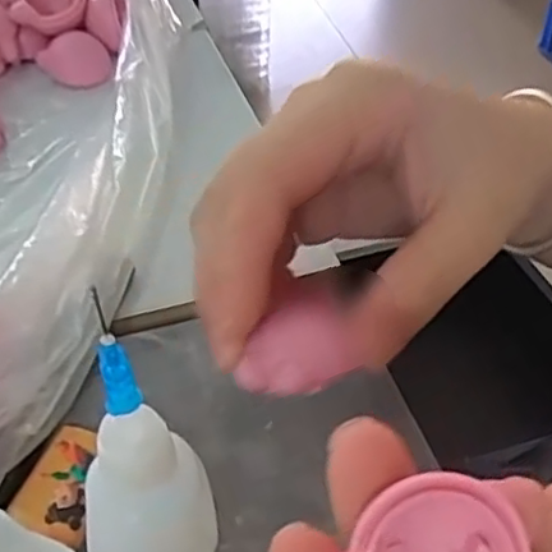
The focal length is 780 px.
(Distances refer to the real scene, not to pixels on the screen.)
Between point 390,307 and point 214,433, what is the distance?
71 mm

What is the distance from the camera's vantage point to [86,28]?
378mm

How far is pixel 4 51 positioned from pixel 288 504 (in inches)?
10.26

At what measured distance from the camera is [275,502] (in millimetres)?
221

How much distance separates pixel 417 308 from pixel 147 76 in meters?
0.192

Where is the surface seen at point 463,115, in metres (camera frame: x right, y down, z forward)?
(0.052, -0.044, 0.222)

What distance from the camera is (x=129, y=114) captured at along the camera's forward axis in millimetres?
321

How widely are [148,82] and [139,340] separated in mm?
131

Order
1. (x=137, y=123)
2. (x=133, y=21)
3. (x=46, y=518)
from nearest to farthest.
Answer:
(x=46, y=518) < (x=137, y=123) < (x=133, y=21)

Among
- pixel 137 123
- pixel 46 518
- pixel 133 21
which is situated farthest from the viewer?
pixel 133 21

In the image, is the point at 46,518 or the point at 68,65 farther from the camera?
the point at 68,65

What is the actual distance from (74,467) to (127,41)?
21.2 centimetres

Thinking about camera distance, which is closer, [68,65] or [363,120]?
[363,120]

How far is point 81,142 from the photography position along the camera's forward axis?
1.092 feet

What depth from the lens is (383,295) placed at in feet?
0.670

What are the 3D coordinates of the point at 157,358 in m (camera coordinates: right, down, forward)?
(-0.039, 0.028, 0.260)

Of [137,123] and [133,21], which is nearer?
[137,123]

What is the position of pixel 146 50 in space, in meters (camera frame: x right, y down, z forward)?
(-0.057, -0.099, 0.361)

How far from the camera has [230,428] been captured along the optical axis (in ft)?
0.778

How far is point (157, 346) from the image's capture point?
0.865 ft

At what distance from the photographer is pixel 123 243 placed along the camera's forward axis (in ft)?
0.906

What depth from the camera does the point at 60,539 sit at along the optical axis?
0.200 meters

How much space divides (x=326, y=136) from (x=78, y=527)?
0.398ft
